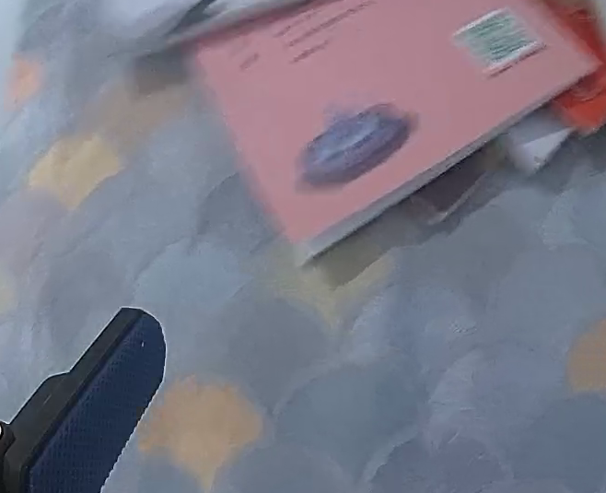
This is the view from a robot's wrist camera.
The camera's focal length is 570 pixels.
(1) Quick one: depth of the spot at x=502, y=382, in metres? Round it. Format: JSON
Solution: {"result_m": 0.22}
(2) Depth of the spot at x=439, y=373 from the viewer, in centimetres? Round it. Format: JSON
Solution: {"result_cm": 22}
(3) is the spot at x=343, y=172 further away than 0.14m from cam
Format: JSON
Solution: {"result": true}
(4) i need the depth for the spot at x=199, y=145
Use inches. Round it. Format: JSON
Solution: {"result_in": 11}
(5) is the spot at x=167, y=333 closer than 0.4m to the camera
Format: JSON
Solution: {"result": true}
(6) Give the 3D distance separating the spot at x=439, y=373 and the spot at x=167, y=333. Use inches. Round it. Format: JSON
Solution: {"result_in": 5}
